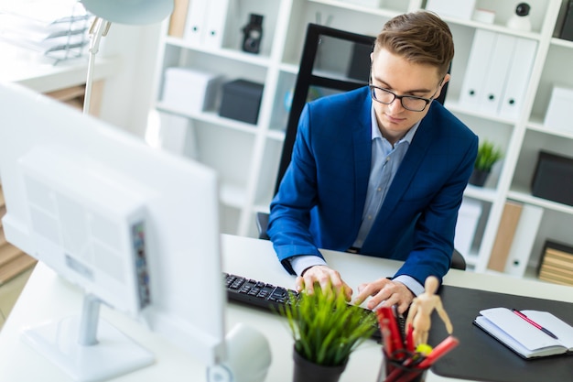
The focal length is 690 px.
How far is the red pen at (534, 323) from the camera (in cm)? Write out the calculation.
Edge pixels: (512, 309), (557, 339)
Physical size across the view ≈ 11.3 cm
Size in the image = √((557 - 512)² + (339 - 309)²) = 54 px
Depth = focal length × physical size / size in the image = 690 × 11.3 / 54 = 144.4 cm
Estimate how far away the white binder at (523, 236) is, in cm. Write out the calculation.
Edge pixels: (534, 206), (513, 275)
Physical size across the view ≈ 33.2 cm
Size in the image = √((534 - 513)² + (275 - 206)²) = 72 px
Depth = focal length × physical size / size in the image = 690 × 33.2 / 72 = 318.2 cm
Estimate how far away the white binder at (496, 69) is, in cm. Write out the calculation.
Edge pixels: (507, 35), (487, 112)
Physical size across the view ≈ 34.3 cm
Size in the image = √((507 - 487)² + (112 - 35)²) = 80 px
Depth = focal length × physical size / size in the image = 690 × 34.3 / 80 = 295.8 cm
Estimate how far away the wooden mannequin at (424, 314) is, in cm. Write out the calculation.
Edge pixels: (431, 276), (450, 334)
Physical size across the view ≈ 9.2 cm
Size in the image = √((450 - 431)² + (334 - 276)²) = 61 px
Depth = focal length × physical size / size in the image = 690 × 9.2 / 61 = 104.1 cm
